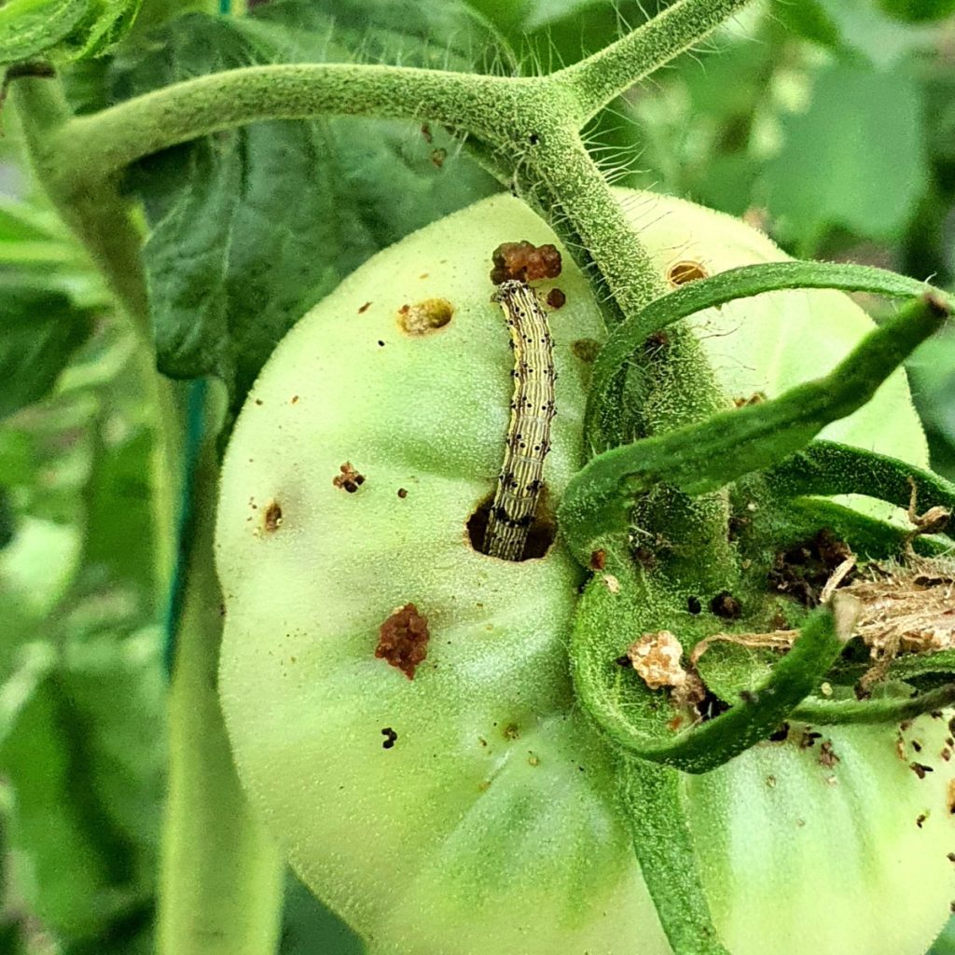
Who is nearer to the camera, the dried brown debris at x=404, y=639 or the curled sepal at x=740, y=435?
curled sepal
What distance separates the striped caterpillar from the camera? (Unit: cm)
17.3
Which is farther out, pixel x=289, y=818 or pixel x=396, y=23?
pixel x=396, y=23
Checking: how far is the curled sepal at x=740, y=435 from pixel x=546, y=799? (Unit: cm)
4.3
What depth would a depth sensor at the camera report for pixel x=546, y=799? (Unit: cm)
16.9
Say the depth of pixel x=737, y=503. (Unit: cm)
17.2
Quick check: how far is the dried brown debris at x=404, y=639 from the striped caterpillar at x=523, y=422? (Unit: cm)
2.4
